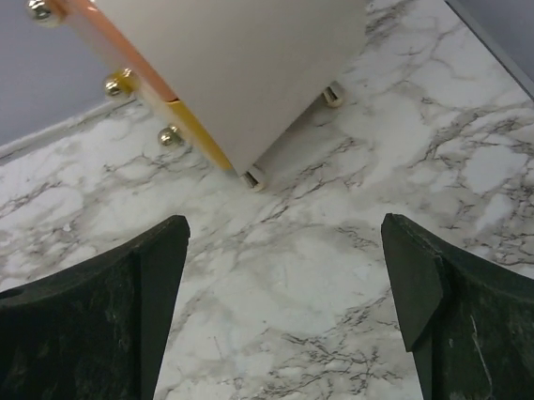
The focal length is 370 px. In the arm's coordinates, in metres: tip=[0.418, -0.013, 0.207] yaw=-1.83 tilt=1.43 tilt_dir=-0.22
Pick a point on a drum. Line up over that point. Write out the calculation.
Drum: pixel (216, 33)
Where the gripper would land: (352, 312)
Gap right in the image ≈ -0.040 m
Gap up in the image ≈ 0.121 m
Image right, in the arm's axes = (cos(yaw), sin(yaw)) = (cos(-1.83), sin(-1.83)) = (-0.256, -0.967)
Image up, in the arm's axes = (-sin(yaw), cos(yaw)) = (0.967, -0.256)
Move = gap right × image right + gap up × image up = -0.040 × (-0.256, -0.967) + 0.121 × (0.967, -0.256) = (0.127, 0.008) m
New position = tip + move = (0.418, -0.013) + (0.127, 0.008) = (0.545, -0.005) m
Distance to move = √(0.127² + 0.008²) = 0.127 m
Lined up before moving (within 0.02 m)? 0.127 ≥ 0.02, so no
